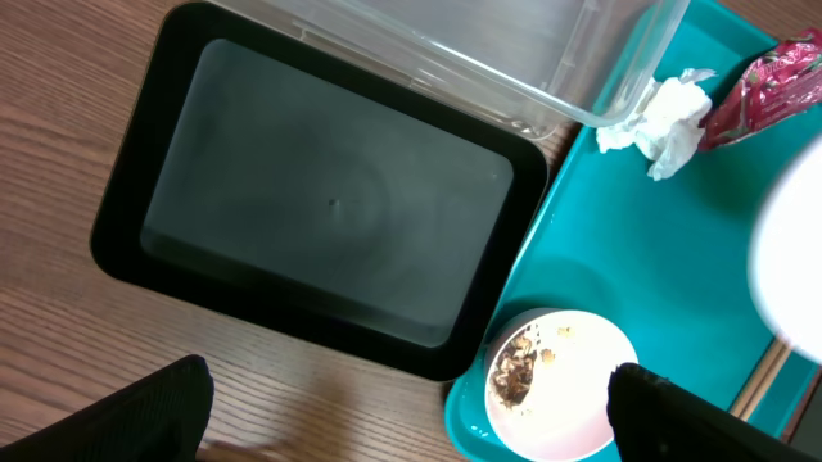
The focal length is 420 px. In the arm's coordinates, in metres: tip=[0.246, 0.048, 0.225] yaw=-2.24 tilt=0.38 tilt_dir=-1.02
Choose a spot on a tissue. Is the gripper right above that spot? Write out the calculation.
Tissue: pixel (660, 127)
Going straight down, the gripper lands at: (371, 245)
Gap right in the image ≈ 0.217 m
Gap up in the image ≈ 0.092 m
Image right, in the arm's axes = (cos(yaw), sin(yaw)) = (cos(-2.24), sin(-2.24)) = (-0.620, -0.784)
Image up, in the arm's axes = (-sin(yaw), cos(yaw)) = (0.784, -0.620)
Move = gap right × image right + gap up × image up = 0.217 × (-0.620, -0.784) + 0.092 × (0.784, -0.620) = (-0.062, -0.227) m
Goal = tip + move = (0.246, 0.048) + (-0.062, -0.227) = (0.184, -0.179) m
Length of the move = √((-0.062)² + (-0.227)²) = 0.235 m
Lined up (within 0.02 m)? 0.235 ≥ 0.02, so no
